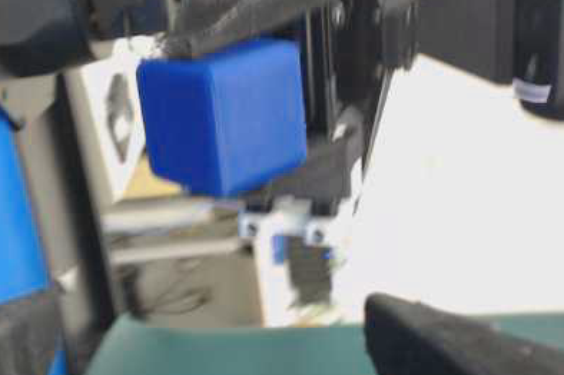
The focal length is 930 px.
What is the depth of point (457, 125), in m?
2.810
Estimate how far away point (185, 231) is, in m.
2.801
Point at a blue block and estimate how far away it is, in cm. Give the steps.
Position in the image: (221, 113)
Edges: (145, 133), (304, 109)
Apparent size = sqrt((304 - 145)^2 + (133 - 109)^2) = 161 px
Physical size: about 5.1 cm
Distance = focal length * physical size / apparent size = 930 * 5.1 / 161 = 29.5 cm
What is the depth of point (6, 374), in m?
0.129
